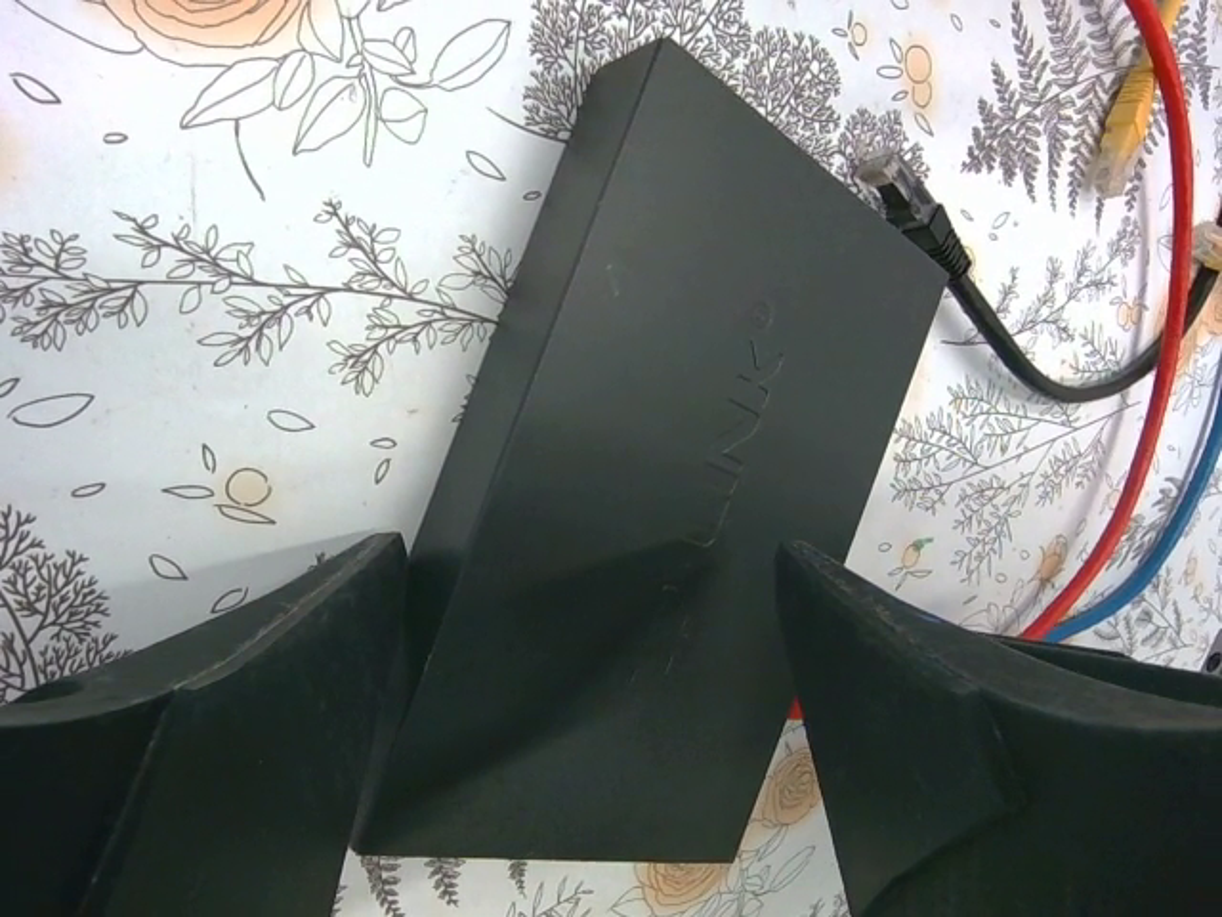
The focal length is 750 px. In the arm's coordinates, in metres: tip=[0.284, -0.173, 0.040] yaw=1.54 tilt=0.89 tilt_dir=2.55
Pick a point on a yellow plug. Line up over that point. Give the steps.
Yellow plug: at (1127, 125)
Where the gripper would land: (589, 555)
Offset right in the picture ≈ 0.218 m
Offset up in the picture ≈ 0.117 m
Picture right, in the arm's axes = (cos(yaw), sin(yaw)) = (cos(1.54), sin(1.54)) = (0.031, 1.000)
Picture up, in the arm's axes = (-sin(yaw), cos(yaw)) = (-1.000, 0.031)
Move = offset right * picture right + offset up * picture up = 0.218 * (0.031, 1.000) + 0.117 * (-1.000, 0.031) = (-0.110, 0.222) m
Goal = tip + move = (0.284, -0.173) + (-0.110, 0.222) = (0.174, 0.049) m
Distance to move = sqrt((-0.110)^2 + 0.222^2) = 0.248 m
Lined up before moving (within 0.02 m)? 0.248 >= 0.02, so no
